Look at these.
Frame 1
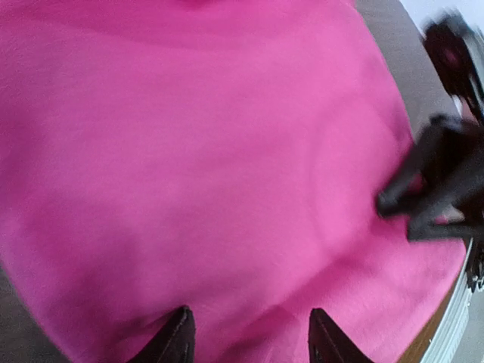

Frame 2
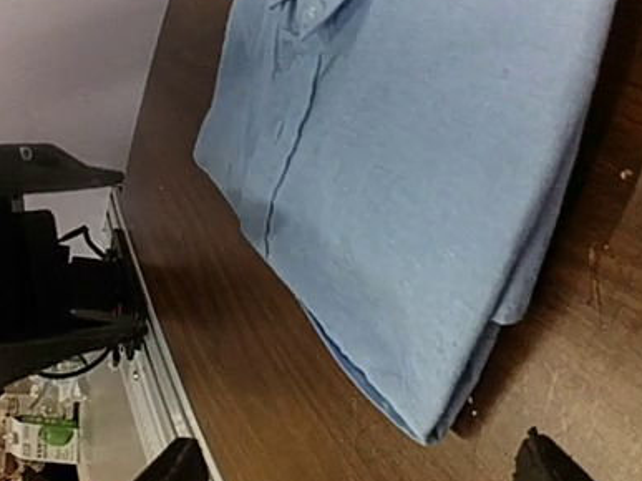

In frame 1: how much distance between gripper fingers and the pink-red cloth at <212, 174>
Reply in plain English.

About 6cm from the pink-red cloth at <212, 174>.

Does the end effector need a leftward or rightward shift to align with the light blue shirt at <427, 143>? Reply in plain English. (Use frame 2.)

That's right.

